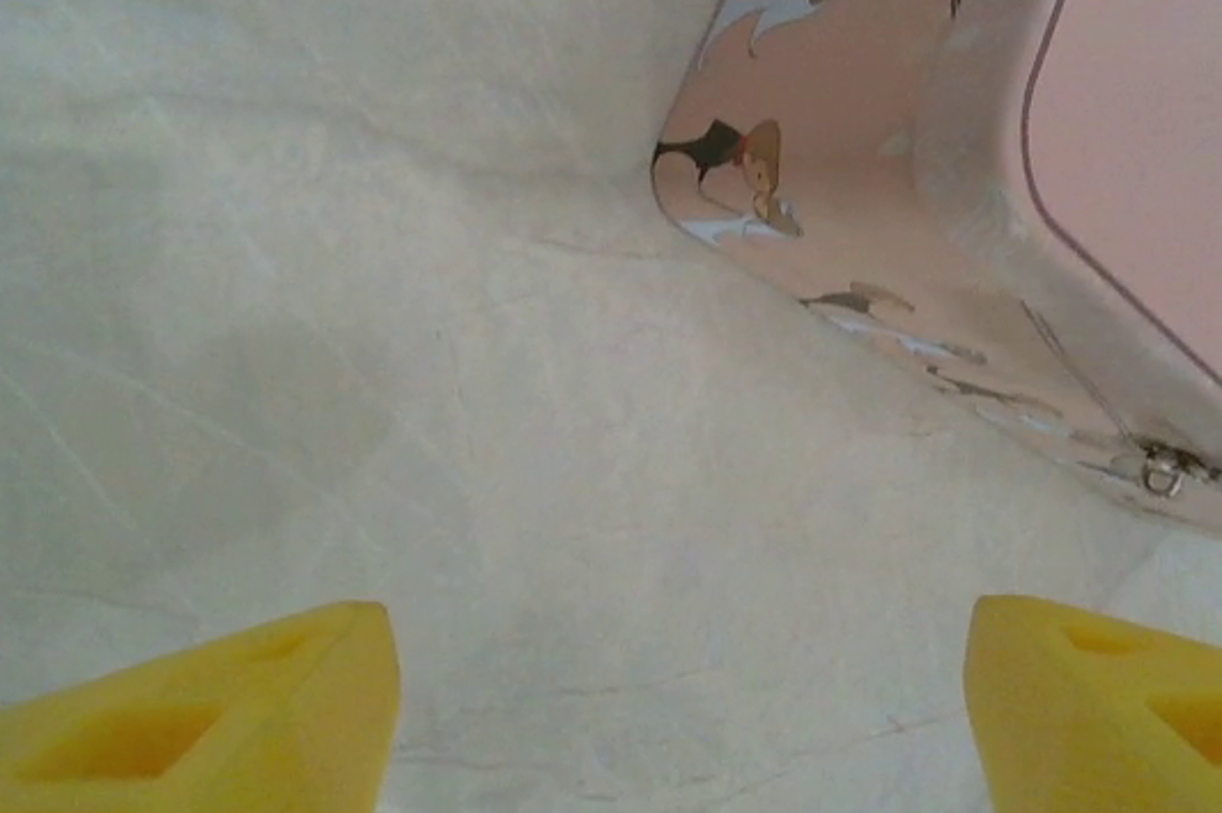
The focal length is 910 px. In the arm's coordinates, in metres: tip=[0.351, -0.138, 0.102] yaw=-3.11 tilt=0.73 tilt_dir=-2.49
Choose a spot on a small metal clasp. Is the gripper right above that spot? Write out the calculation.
Small metal clasp: at (1190, 474)
Spot straight below the gripper: (399, 484)
Gap right in the picture ≈ 0.151 m
Gap up in the picture ≈ -0.008 m
Picture right, in the arm's axes = (cos(yaw), sin(yaw)) = (cos(-3.11), sin(-3.11)) = (-1.000, -0.032)
Picture up, in the arm's axes = (-sin(yaw), cos(yaw)) = (0.032, -1.000)
Move = gap right * picture right + gap up * picture up = 0.151 * (-1.000, -0.032) + (-0.008) * (0.032, -1.000) = (-0.151, 0.003) m
Target = tip + move = (0.351, -0.138) + (-0.151, 0.003) = (0.200, -0.135) m
Distance to move = sqrt((-0.151)^2 + 0.003^2) = 0.151 m
Lined up (within 0.02 m)? 0.151 >= 0.02, so no
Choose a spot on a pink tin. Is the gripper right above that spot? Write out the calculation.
Pink tin: at (1190, 51)
Spot straight below the gripper: (399, 484)
Gap right in the picture ≈ 0.090 m
Gap up in the picture ≈ 0.070 m
Picture right, in the arm's axes = (cos(yaw), sin(yaw)) = (cos(-3.11), sin(-3.11)) = (-1.000, -0.032)
Picture up, in the arm's axes = (-sin(yaw), cos(yaw)) = (0.032, -1.000)
Move = gap right * picture right + gap up * picture up = 0.090 * (-1.000, -0.032) + 0.070 * (0.032, -1.000) = (-0.088, -0.073) m
Target = tip + move = (0.351, -0.138) + (-0.088, -0.073) = (0.263, -0.211) m
Distance to move = sqrt((-0.088)^2 + (-0.073)^2) = 0.114 m
Lined up (within 0.02 m)? 0.114 >= 0.02, so no
